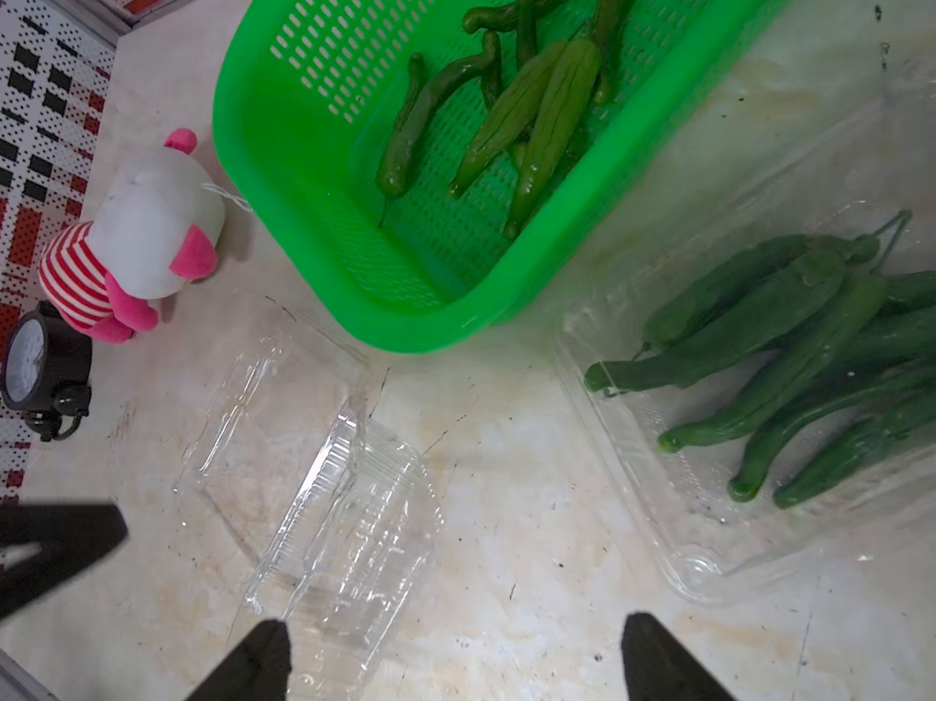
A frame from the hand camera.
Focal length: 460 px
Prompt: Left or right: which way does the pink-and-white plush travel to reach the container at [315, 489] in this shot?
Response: Right.

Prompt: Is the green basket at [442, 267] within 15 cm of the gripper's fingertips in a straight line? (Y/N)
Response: N.

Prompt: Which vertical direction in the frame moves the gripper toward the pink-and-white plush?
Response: Up.

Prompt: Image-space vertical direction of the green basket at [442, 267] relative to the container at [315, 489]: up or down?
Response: Up.

